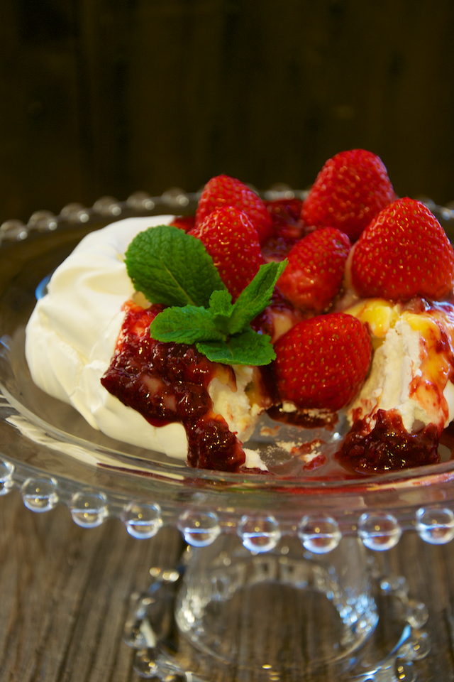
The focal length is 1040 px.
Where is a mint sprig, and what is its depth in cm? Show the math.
Location: (200, 298)
Opposite edges: (132, 242), (275, 356)
Apparent span = sqrt((275 - 132)^2 + (356 - 242)^2) = 183 px
Physical span: about 5.9 cm
Distance = focal length * physical span / apparent span = 1040 * 5.9 / 183 = 33.5 cm
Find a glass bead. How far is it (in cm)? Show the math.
Location: (198, 527)
Opposite edges: (178, 520), (218, 533)
Apparent span = sqrt((218 - 178)^2 + (533 - 520)^2) = 42 px
Physical span: about 1.2 cm
Distance = focal length * physical span / apparent span = 1040 * 1.2 / 42 = 29.7 cm
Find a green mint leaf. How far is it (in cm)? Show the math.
Location: (172, 267)
Opposite edges: (129, 244), (225, 288)
Apparent span = sqrt((225 - 129)^2 + (288 - 244)^2) = 106 px
Physical span: about 3.5 cm
Distance = focal length * physical span / apparent span = 1040 * 3.5 / 106 = 34.3 cm
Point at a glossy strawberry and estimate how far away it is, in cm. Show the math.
Location: (323, 361)
Opposite edges: (284, 400), (361, 322)
Apparent span = sqrt((361 - 284)^2 + (400 - 322)^2) = 110 px
Physical span: about 3.5 cm
Distance = focal length * physical span / apparent span = 1040 * 3.5 / 110 = 33.1 cm
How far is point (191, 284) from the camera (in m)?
0.347
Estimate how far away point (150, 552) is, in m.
0.433
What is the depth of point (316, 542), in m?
0.282
